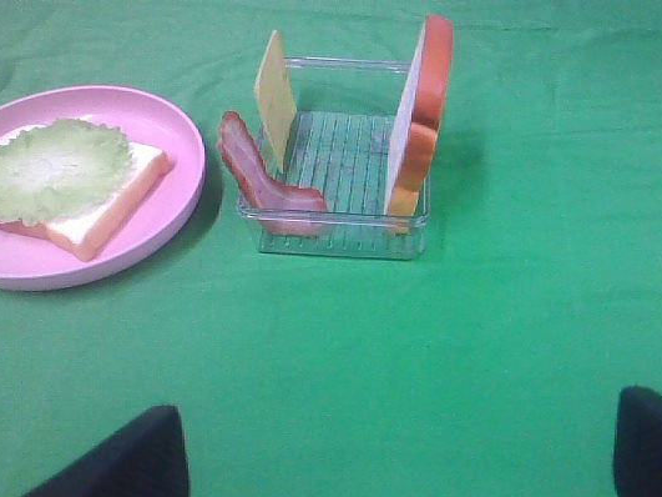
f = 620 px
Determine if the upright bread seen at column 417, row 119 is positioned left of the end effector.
No
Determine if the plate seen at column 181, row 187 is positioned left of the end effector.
Yes
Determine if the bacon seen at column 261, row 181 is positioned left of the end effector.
Yes
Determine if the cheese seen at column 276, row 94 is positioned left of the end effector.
Yes
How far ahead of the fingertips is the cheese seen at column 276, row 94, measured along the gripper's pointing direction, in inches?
17.1 inches
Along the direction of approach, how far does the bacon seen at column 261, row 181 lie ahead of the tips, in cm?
34.6 centimetres
